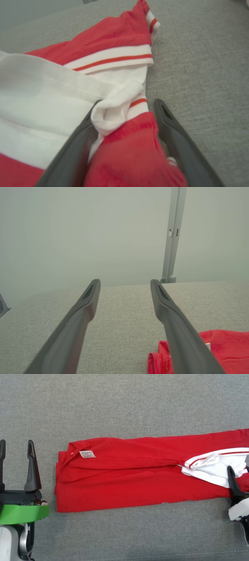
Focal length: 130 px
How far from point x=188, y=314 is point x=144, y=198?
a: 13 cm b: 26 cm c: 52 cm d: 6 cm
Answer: c
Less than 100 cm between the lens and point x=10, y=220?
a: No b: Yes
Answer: b
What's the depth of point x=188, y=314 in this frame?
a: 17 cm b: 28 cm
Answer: b
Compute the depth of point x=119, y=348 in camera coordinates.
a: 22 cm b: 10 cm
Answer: a
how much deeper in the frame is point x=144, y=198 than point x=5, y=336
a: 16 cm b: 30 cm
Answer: b
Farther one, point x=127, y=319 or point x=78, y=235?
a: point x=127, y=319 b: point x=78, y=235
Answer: b
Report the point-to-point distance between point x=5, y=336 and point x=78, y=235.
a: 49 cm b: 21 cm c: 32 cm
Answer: a
